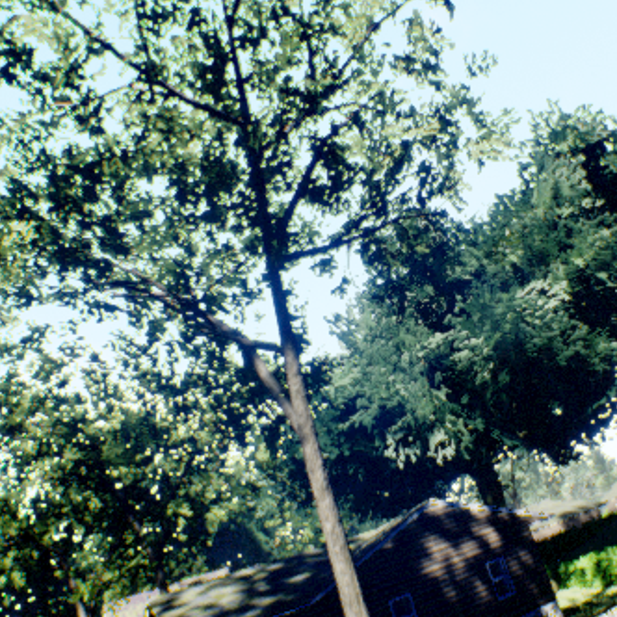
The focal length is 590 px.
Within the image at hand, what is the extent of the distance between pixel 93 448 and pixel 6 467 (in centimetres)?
697

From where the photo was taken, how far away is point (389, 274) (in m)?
41.8

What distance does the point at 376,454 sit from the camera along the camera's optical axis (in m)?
34.4

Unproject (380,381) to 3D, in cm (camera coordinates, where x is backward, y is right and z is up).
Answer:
(-3335, 427, -414)

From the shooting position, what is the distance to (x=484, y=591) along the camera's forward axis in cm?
2446

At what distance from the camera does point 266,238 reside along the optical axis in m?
17.0

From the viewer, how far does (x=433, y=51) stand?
1925 cm

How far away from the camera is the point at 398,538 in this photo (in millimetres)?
24596

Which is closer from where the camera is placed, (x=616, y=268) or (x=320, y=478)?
(x=320, y=478)

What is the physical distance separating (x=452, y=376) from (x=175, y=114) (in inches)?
929

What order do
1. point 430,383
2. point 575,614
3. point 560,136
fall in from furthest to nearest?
1. point 560,136
2. point 430,383
3. point 575,614

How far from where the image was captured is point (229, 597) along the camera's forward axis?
23.9 meters

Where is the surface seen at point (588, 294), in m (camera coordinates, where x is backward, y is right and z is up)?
(-33.35, 16.95, 0.84)

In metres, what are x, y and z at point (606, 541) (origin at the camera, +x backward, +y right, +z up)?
(-43.16, 23.50, -18.39)

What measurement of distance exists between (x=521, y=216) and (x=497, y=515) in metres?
24.6

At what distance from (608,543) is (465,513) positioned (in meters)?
24.1

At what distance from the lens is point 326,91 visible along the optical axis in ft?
49.2

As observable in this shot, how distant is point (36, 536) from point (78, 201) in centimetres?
3204

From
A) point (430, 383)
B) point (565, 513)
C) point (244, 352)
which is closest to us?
point (244, 352)

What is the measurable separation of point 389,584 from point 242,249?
46.8ft

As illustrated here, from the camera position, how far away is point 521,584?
25123mm

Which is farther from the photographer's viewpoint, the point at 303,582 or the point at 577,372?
the point at 577,372

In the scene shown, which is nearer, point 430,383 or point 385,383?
point 385,383
